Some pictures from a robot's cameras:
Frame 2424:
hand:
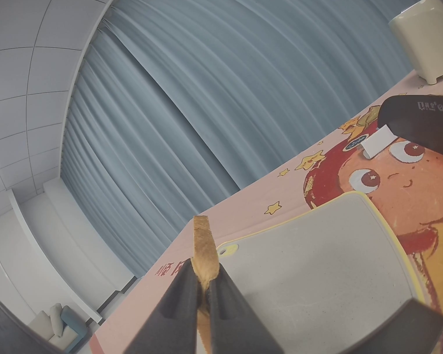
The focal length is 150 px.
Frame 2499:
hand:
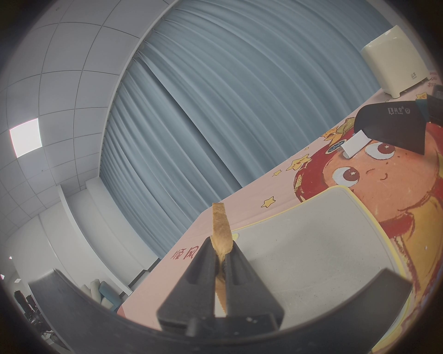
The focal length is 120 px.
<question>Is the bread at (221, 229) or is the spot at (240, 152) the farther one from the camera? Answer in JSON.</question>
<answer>{"answer": "spot at (240, 152)"}</answer>
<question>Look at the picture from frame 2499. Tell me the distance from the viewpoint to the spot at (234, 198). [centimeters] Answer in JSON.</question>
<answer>{"answer_cm": 46.1}</answer>
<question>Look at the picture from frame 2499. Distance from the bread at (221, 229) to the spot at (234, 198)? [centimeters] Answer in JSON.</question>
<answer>{"answer_cm": 38.6}</answer>
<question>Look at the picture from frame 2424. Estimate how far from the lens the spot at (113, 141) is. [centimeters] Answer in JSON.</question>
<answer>{"answer_cm": 132.6}</answer>
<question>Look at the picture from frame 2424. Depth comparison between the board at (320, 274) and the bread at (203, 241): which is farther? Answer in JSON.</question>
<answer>{"answer": "board"}</answer>
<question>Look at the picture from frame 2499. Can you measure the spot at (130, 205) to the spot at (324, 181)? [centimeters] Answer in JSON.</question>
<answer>{"answer_cm": 288.5}</answer>
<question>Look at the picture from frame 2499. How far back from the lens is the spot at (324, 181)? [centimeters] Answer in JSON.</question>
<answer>{"answer_cm": 17.0}</answer>
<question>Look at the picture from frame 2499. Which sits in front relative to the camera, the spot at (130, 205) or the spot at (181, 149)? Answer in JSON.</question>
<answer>{"answer": "spot at (181, 149)"}</answer>
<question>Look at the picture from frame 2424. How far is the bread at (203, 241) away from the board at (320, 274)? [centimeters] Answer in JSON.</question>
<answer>{"answer_cm": 11.6}</answer>
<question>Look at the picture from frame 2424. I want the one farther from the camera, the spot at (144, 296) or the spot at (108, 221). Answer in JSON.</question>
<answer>{"answer": "spot at (108, 221)"}</answer>
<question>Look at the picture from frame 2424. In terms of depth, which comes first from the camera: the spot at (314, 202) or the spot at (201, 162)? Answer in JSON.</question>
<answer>{"answer": "spot at (314, 202)"}</answer>
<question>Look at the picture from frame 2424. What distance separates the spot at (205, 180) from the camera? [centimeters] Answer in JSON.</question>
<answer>{"answer_cm": 113.5}</answer>
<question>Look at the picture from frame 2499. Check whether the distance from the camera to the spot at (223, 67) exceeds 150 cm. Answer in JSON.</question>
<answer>{"answer": false}</answer>
